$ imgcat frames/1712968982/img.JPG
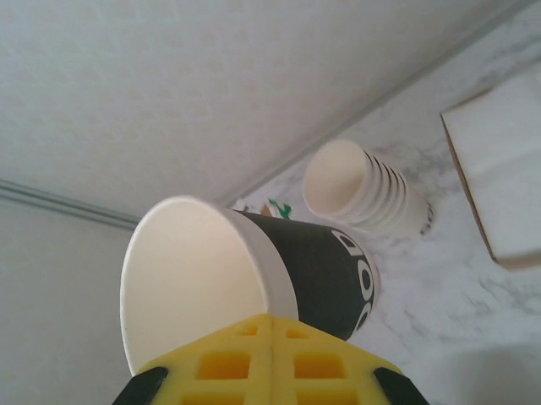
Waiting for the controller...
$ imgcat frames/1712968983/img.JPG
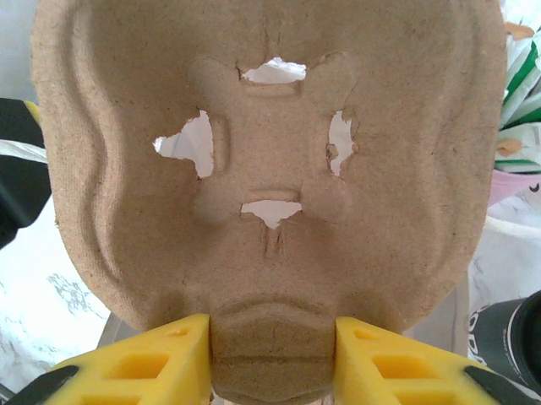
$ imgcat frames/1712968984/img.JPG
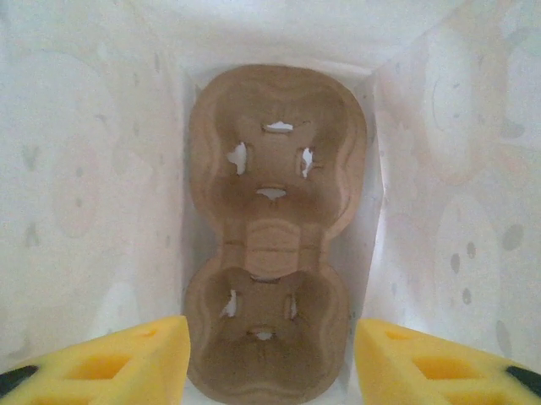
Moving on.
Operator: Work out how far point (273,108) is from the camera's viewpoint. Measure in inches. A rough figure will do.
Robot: 8
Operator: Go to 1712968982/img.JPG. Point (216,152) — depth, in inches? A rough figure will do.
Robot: 28
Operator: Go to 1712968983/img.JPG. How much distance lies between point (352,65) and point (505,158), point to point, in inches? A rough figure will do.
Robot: 7
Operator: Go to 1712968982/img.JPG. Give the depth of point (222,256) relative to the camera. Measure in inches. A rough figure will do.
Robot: 6
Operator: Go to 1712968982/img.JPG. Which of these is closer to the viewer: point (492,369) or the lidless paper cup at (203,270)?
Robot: lidless paper cup at (203,270)
